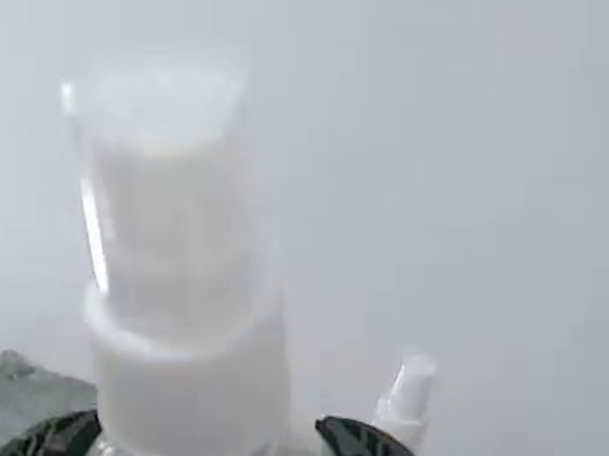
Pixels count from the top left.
### What distance separates point x=322, y=275 from the camera?
(a) 52.4 cm
(b) 15.7 cm
(c) 28.7 cm
a

### Tell me the distance from the viewpoint to point x=450, y=255.
(a) 86.5 cm
(b) 49.2 cm
(c) 28.0 cm
b

### How far is point x=584, y=359 from me, looking through this camera?
(a) 47.8 cm
(b) 27.5 cm
(c) 83.2 cm
a

### Point x=310, y=122 — depth?
(a) 16.9 cm
(b) 24.3 cm
(c) 50.2 cm
(d) 35.0 cm
c

### Give the depth of point x=442, y=58 relative to the camera.
(a) 76.3 cm
(b) 124.7 cm
(c) 46.7 cm
(d) 203.7 cm
c

